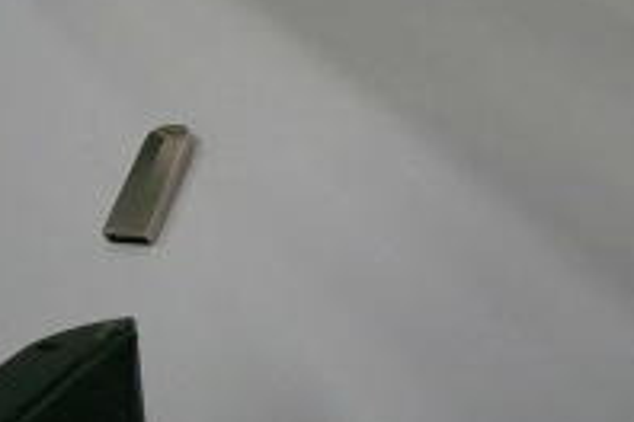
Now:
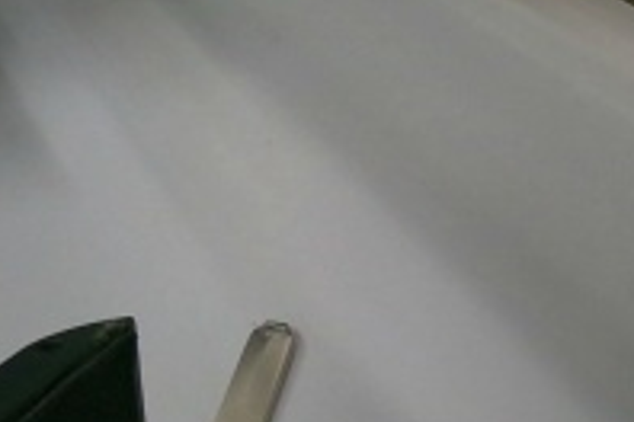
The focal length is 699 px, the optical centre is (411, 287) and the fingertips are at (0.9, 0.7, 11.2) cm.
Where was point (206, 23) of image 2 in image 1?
out of view
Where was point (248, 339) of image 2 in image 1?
[144, 140]
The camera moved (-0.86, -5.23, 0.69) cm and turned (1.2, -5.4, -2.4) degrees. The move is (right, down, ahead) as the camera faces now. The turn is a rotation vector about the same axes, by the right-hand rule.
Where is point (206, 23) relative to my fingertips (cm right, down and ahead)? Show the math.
Match in image 1: out of view, so can't triangulate
Estimated depth ~ 28.9 cm
Right of the camera = (x - centre x) * depth / focal length = (206 - 411) * 28.9 / 699 = -8.5 cm
Down from the camera = (y - centre y) * depth / focal length = (23 - 287) * 28.9 / 699 = -10.9 cm
From the fingertips = (right, down, depth) - fingertips = (-8.5, -10.9, 28.9) - (0.9, 0.7, 11.2) = (-9.4, -11.6, 17.7) cm
Between the fingers? no
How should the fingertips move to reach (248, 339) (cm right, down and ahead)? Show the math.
Match in image 1: (144, 140)
Lens distortion: small
Without the rotation = (144, 140) rotated by (-1.2, 5.4, 2.4) degrees = (224, 150)
Shift in y = 150 - 339 = -189 px
Pixels from centre = 150 - 287 = -137 px
Depth = (focal length * move down - pixels from centre * move ahead) / shift = (699 * (-5.23) - (-137) * 0.69) / (-189) = (-3655.77 - (-94.53)) / (-189) = -3561.24 / (-189) = 18.8 cm
Right of the camera = (x - centre x) * depth / focal length = (248 - 411) * 18.8 / 699 = -4.4 cm
Down from the camera = (y - centre y) * depth / focal length = (339 - 287) * 18.8 / 699 = 1.4 cm
From the fingertips = (right, down, depth) - fingertips = (-4.4, 1.4, 18.8) - (0.9, 0.7, 11.2) = (-5.3, 0.7, 7.6) cm
Between the fingers? no
